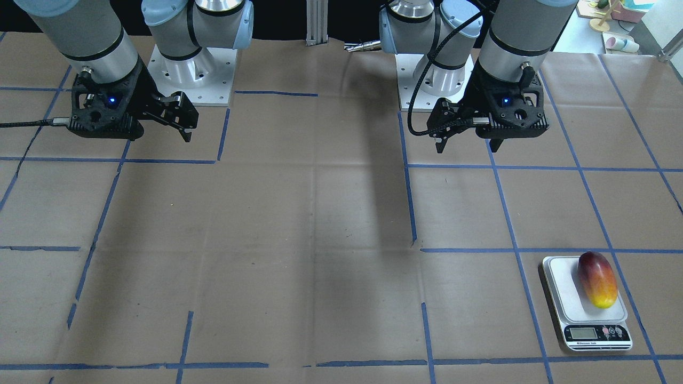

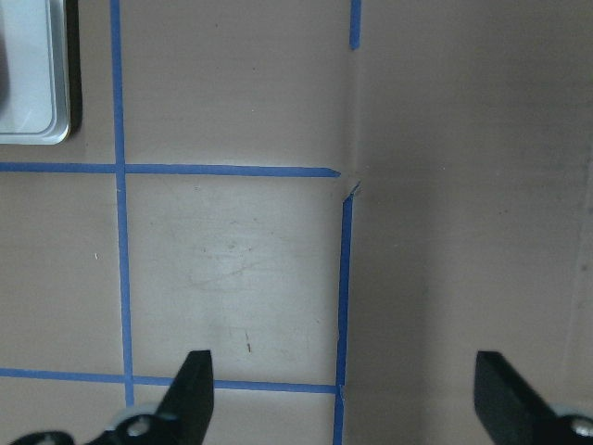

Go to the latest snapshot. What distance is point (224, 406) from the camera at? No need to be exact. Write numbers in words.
forty-nine centimetres
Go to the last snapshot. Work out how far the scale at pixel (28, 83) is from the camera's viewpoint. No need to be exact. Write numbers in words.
forty-two centimetres
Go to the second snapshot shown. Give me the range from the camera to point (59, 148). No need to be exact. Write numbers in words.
forty-five centimetres
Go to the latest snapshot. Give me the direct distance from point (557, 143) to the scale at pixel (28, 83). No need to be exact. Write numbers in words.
fifty-two centimetres
